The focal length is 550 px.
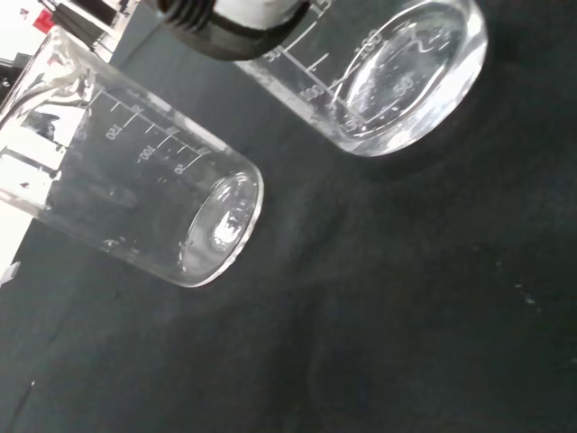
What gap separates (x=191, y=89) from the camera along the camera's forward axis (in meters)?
0.380

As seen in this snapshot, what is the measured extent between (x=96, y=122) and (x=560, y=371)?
0.157 meters

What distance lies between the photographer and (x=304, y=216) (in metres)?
0.202

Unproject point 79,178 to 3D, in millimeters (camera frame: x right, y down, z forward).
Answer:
(-74, -14, 195)

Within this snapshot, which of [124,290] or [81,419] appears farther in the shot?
[124,290]

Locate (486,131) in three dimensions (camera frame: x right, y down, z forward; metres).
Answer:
(0.055, -0.024, 0.155)

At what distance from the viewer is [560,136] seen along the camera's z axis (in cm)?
13.6

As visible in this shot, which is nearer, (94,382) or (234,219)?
(234,219)

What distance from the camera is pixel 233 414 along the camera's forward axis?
17.7 cm

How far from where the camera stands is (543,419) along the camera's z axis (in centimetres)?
10.7

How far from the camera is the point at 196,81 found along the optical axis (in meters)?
0.379

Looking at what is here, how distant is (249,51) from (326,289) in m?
0.082

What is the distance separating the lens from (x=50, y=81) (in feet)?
0.566

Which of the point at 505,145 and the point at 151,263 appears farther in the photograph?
the point at 151,263

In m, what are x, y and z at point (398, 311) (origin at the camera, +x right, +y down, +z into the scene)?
(0.029, 0.025, 0.147)

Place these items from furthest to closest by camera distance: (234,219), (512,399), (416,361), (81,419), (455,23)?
(81,419)
(234,219)
(455,23)
(416,361)
(512,399)

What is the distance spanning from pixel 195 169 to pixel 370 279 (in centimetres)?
9.0

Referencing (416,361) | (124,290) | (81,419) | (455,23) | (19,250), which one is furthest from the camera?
(19,250)

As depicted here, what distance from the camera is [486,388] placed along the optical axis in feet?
0.389

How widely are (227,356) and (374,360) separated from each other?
6.7cm

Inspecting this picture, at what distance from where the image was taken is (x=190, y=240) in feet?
0.753

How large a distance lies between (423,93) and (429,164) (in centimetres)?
2.1

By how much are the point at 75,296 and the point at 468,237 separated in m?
0.280
